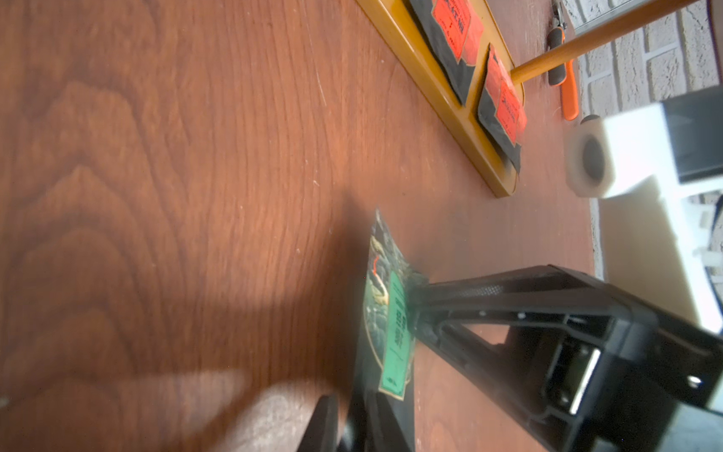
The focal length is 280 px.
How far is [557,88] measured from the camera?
1.559 ft

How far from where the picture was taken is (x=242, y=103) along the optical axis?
110 millimetres

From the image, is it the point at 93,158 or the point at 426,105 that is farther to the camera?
the point at 426,105

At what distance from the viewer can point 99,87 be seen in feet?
0.267

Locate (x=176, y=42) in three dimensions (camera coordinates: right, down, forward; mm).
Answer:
(-62, -57, 96)

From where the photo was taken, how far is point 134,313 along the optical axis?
0.261 feet

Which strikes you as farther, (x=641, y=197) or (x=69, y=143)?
(x=641, y=197)

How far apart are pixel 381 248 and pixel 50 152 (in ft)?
0.371

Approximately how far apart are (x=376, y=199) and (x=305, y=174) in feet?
0.147

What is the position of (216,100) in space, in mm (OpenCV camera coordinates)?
(-52, -42, 103)

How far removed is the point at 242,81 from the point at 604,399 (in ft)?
0.615

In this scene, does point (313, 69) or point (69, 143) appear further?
point (313, 69)

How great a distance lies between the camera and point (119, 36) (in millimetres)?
86

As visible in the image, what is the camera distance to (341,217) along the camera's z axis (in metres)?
0.136

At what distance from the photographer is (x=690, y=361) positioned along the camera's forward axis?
0.106 meters

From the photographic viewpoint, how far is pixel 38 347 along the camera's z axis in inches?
2.62

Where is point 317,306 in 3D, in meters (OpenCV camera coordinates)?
(-0.019, 0.033, 0.121)

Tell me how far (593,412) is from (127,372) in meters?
0.170

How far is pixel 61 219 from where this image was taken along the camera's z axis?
0.237 feet

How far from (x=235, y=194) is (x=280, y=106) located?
0.042 metres

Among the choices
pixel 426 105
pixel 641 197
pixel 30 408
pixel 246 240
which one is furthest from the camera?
pixel 426 105

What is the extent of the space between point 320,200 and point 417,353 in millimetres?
103

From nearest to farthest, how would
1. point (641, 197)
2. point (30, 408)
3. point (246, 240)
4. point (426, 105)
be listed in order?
point (30, 408), point (246, 240), point (641, 197), point (426, 105)
